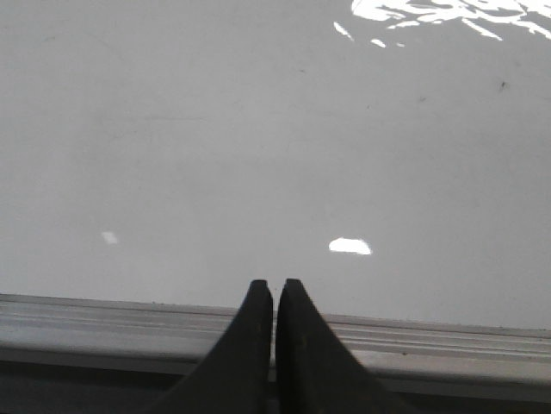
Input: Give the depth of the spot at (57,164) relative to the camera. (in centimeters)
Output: 16.9 cm.
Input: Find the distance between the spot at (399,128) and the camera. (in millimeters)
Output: 167 mm.
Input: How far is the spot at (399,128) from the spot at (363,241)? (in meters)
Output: 0.047 m.
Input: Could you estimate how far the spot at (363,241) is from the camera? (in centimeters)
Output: 16.1 cm.
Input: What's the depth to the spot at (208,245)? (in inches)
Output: 6.4 in.
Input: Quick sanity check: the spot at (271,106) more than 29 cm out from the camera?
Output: No.
